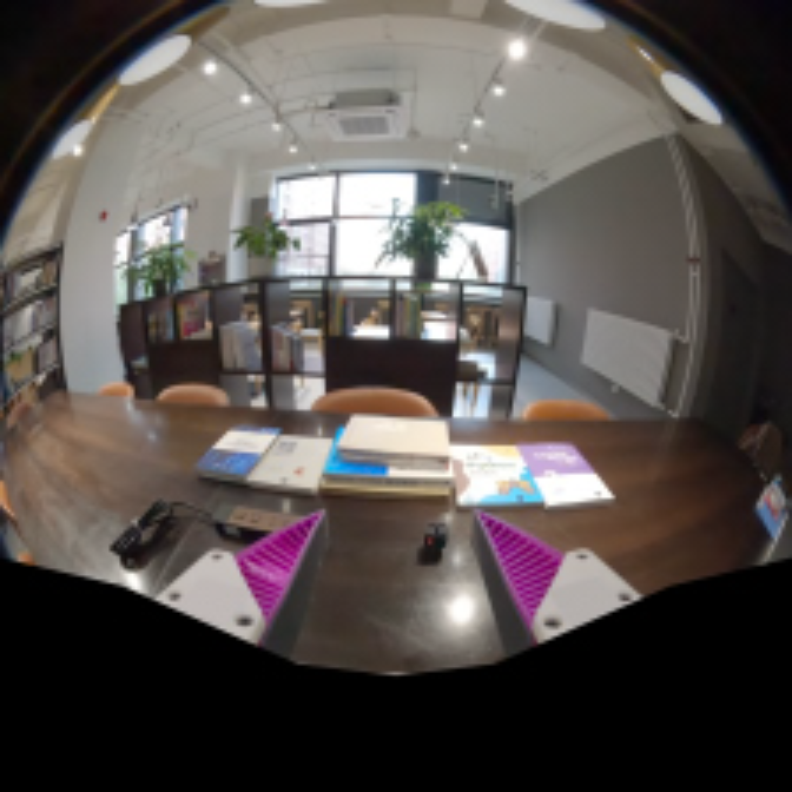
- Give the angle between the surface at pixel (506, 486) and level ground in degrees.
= 1
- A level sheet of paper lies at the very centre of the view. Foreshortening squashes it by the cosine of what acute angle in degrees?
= 69
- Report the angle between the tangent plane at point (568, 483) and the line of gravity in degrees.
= 89
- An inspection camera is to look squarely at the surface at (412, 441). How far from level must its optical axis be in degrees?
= 89
